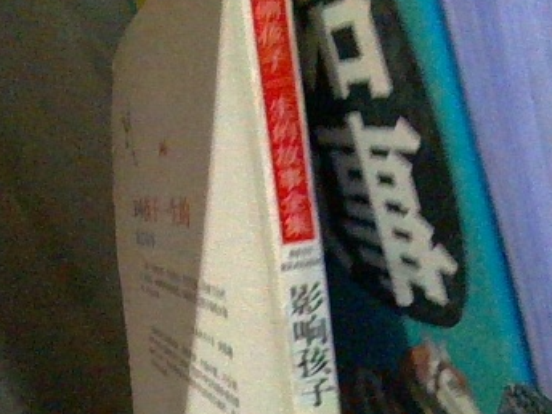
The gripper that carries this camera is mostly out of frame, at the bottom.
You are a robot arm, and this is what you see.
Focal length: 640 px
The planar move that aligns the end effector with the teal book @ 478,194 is 35 mm right and 31 mm up.
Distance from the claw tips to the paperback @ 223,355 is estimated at 48 mm.
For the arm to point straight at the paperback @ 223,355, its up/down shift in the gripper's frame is 23 mm down.
